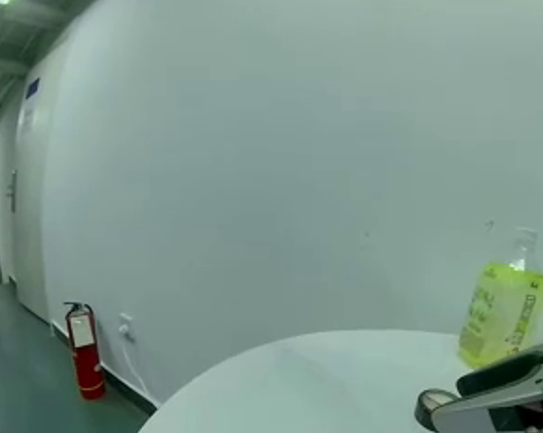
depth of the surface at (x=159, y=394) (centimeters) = 105.3
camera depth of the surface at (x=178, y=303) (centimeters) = 95.4
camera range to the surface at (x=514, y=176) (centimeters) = 41.8
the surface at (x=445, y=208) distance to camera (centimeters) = 49.1
